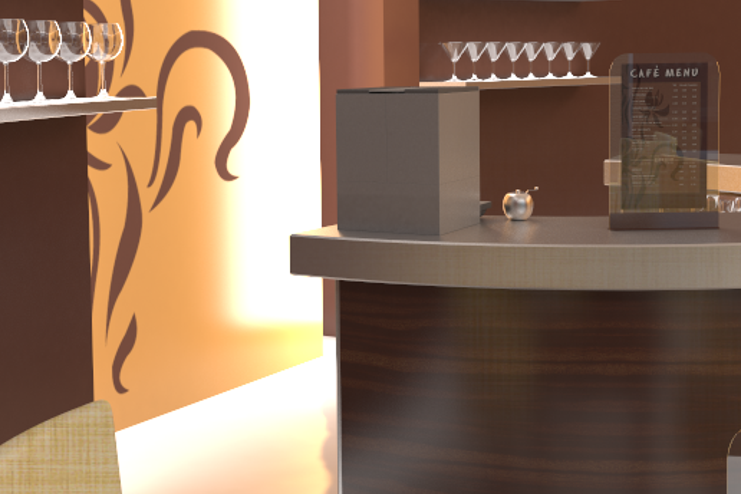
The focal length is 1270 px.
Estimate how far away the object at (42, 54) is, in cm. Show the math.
Edge pixels: (41, 19), (44, 102)
Real span ~ 22.5 cm
Span in the image = sqrt((44 - 41)**2 + (102 - 19)**2) = 83 px
Distance from the camera = focal length * real span / span in the image = 1270 * 22.5 / 83 = 344.3 cm
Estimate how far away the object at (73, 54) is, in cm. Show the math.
Edge pixels: (74, 21), (73, 100)
Real span ~ 22.6 cm
Span in the image = sqrt((74 - 73)**2 + (100 - 21)**2) = 79 px
Distance from the camera = focal length * real span / span in the image = 1270 * 22.6 / 79 = 363.3 cm
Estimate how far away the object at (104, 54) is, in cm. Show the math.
Edge pixels: (110, 22), (100, 99)
Real span ~ 23.1 cm
Span in the image = sqrt((110 - 100)**2 + (99 - 22)**2) = 78 px
Distance from the camera = focal length * real span / span in the image = 1270 * 23.1 / 78 = 376.1 cm
